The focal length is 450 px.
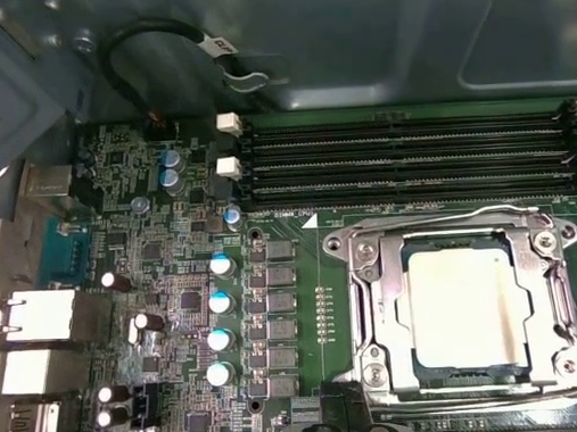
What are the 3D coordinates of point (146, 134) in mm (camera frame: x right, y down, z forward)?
(-64, -37, 208)

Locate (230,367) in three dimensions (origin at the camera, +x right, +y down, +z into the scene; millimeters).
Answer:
(-22, 57, 169)

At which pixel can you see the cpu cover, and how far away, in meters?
[379, 306], 0.167 meters

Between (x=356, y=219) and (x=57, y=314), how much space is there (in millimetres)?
115

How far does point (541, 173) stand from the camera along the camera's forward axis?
0.18m

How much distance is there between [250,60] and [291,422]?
0.14 m

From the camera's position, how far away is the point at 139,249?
191 millimetres

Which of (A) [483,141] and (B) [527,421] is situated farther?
(A) [483,141]

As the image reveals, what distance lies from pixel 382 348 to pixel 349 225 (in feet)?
0.17

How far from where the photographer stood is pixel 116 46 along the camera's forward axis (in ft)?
0.51

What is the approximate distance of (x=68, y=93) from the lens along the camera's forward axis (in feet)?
0.52

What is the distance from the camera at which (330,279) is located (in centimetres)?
17.8

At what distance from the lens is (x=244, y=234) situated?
0.616ft

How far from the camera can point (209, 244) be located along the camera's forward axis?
0.19 m

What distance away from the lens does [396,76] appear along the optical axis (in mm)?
186

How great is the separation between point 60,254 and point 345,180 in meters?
0.12

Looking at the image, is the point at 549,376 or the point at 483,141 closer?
the point at 549,376

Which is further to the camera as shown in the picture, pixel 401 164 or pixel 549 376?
pixel 401 164
